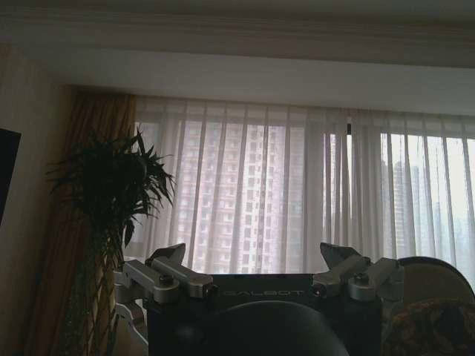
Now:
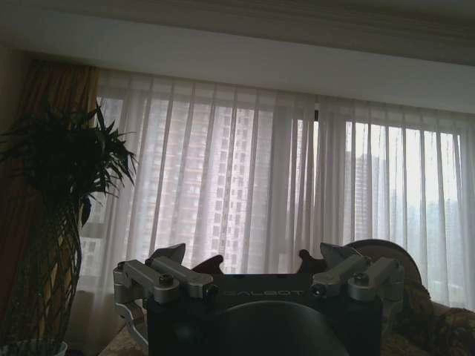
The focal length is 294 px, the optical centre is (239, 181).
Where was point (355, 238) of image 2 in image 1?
[397, 254]
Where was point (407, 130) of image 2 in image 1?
[448, 140]
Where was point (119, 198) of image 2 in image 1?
[159, 219]
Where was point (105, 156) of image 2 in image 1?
[146, 180]
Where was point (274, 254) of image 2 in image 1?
[311, 269]
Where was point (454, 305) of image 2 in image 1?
out of view
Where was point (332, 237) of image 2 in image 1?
[372, 252]
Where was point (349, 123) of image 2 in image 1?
[384, 135]
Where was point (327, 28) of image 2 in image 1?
[358, 44]
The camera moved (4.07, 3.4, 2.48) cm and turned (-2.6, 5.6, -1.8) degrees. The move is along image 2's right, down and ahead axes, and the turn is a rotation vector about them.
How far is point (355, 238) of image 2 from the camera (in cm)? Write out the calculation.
Match in image 1: (397, 254)
Lens distortion: small
Corrected for the turn = (397, 254) rotated by (2.6, -5.6, 1.8) degrees = (358, 241)
Parallax in x = 358 - 355 = 3 px, too small to triangulate
Estimated depth: about 253.6 cm
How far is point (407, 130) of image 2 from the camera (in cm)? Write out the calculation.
Match in image 1: (448, 140)
Lens distortion: small
Corrected for the turn = (448, 140) rotated by (2.6, -5.6, 1.8) degrees = (410, 135)
Parallax in y = 135 - 130 = 5 px, too small to triangulate
Estimated depth: about 278.4 cm
